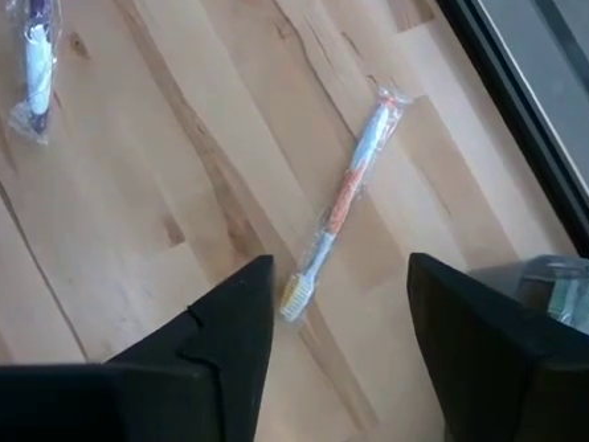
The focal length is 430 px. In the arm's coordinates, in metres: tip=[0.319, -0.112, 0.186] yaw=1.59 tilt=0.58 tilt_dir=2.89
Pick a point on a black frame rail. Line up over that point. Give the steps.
Black frame rail: at (524, 101)
Spot straight below the gripper: (276, 285)
Offset right in the image ≈ 0.200 m
Offset up in the image ≈ 0.147 m
Image right, in the arm's axes = (cos(yaw), sin(yaw)) = (cos(1.59), sin(1.59)) = (-0.019, 1.000)
Image up, in the arm's axes = (-sin(yaw), cos(yaw)) = (-1.000, -0.019)
Move = offset right × image right + offset up × image up = 0.200 × (-0.019, 1.000) + 0.147 × (-1.000, -0.019) = (-0.151, 0.197) m
New position = tip + move = (0.319, -0.112) + (-0.151, 0.197) = (0.168, 0.085) m
Length of the move = √((-0.151)² + 0.197²) = 0.248 m
Lined up before moving (within 0.02 m)? 0.248 ≥ 0.02, so no
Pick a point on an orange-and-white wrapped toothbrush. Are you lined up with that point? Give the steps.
Orange-and-white wrapped toothbrush: at (343, 207)
Spot straight below the gripper: (276, 285)
Offset right in the image ≈ 0.046 m
Offset up in the image ≈ 0.055 m
Image right, in the arm's axes = (cos(yaw), sin(yaw)) = (cos(1.59), sin(1.59)) = (-0.019, 1.000)
Image up, in the arm's axes = (-sin(yaw), cos(yaw)) = (-1.000, -0.019)
Move = offset right × image right + offset up × image up = 0.046 × (-0.019, 1.000) + 0.055 × (-1.000, -0.019) = (-0.056, 0.045) m
New position = tip + move = (0.319, -0.112) + (-0.056, 0.045) = (0.263, -0.067) m
Length of the move = √((-0.056)² + 0.045²) = 0.072 m
Lined up (within 0.02 m)? 0.072 ≥ 0.02, so no
